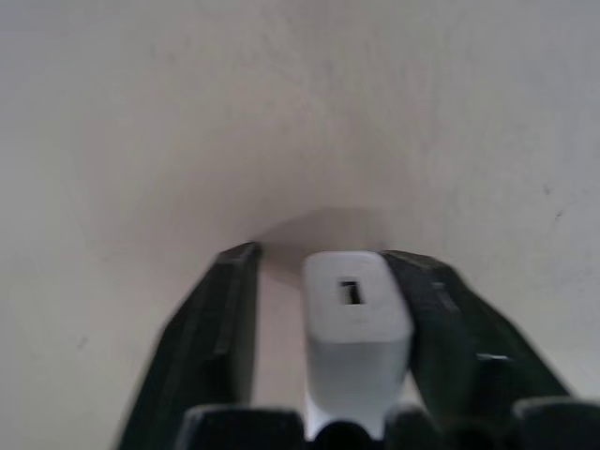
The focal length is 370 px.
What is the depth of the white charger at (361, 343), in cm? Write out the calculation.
Actual size ≈ 2.1 cm
Edges: (307, 345), (410, 343)
Size in the image = √((410 - 307)² + (345 - 343)²) = 103 px
Depth = focal length · actual size / size in the image = 370 · 2.1 / 103 = 7.5 cm
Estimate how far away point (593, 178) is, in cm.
9.9
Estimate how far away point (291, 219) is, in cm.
10.2
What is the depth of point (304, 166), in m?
0.097
